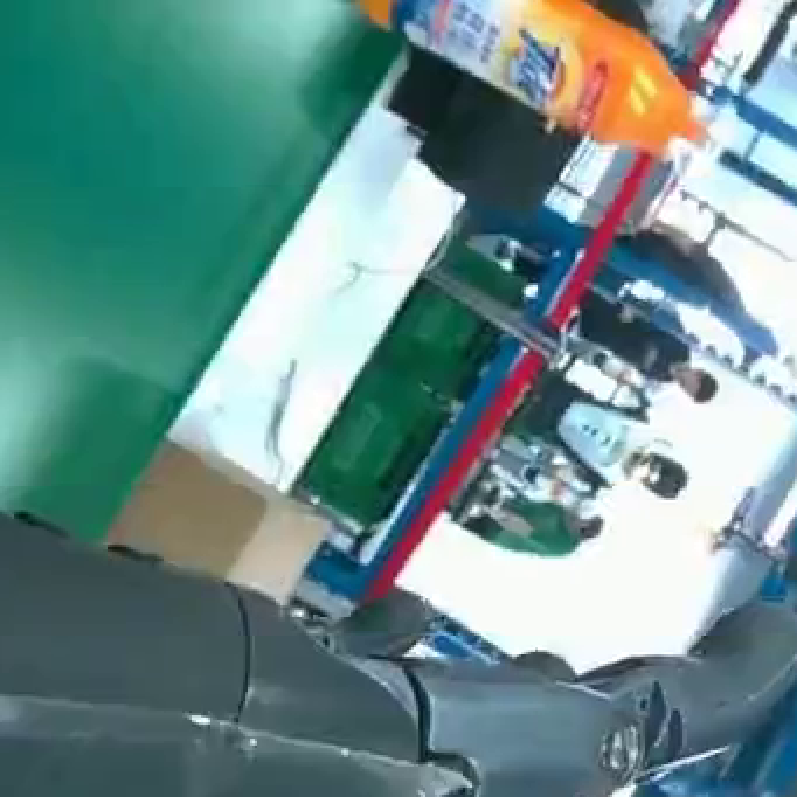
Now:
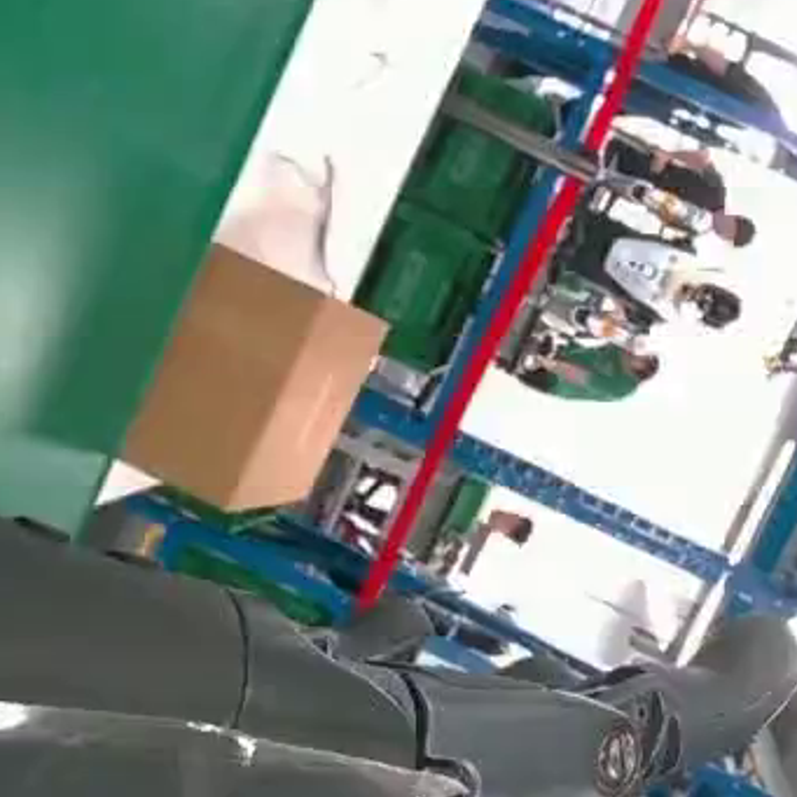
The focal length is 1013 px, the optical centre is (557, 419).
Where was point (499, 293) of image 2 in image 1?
[450, 451]
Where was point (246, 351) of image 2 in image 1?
[183, 552]
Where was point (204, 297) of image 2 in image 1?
[148, 494]
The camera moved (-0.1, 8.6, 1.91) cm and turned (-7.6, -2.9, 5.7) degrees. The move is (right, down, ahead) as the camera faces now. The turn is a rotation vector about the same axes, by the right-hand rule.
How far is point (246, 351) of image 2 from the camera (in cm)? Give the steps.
Match in image 1: (183, 552)
Lens distortion: small
Without the rotation = (183, 552) rotated by (7.6, 2.9, -5.7) degrees = (252, 449)
Parallax in y = 449 - 351 = 98 px
Pixels from centre = 449 - 419 = 30 px
Depth = (focal length × move down - pixels from centre × move ahead) / parallax = (1013 × 8.6 - 30 × 1.91) / 98 = (8711.8 - 57.3) / 98 = 8654.5 / 98 = 88.3 cm
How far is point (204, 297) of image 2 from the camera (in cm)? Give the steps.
Match in image 1: (148, 494)
Lens distortion: small
Without the rotation = (148, 494) rotated by (7.6, 2.9, -5.7) degrees = (210, 396)
Parallax in y = 396 - 297 = 99 px
Pixels from centre = 396 - 419 = -23 px
Depth = (focal length × move down - pixels from centre × move ahead) / parallax = (1013 × 8.6 - (-23) × 1.91) / 99 = (8711.8 - (-43.93)) / 99 = 8755.73 / 99 = 88.4 cm
